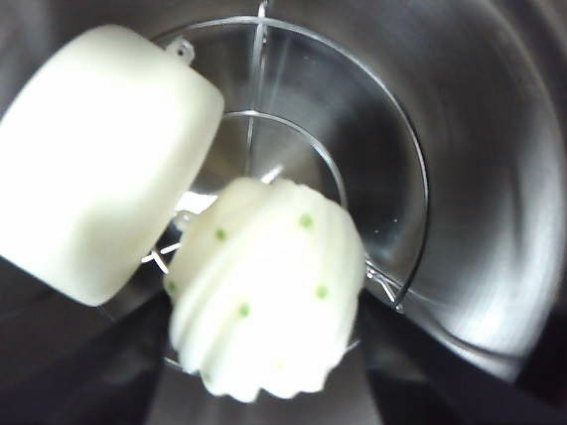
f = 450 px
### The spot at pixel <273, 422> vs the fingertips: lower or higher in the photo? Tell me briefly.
In the photo, the spot at pixel <273, 422> appears lower than the fingertips.

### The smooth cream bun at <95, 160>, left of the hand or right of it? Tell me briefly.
Easy: left.

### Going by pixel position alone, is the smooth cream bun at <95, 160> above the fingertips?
Yes.

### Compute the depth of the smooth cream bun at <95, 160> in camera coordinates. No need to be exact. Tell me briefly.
Approximately 89 mm.

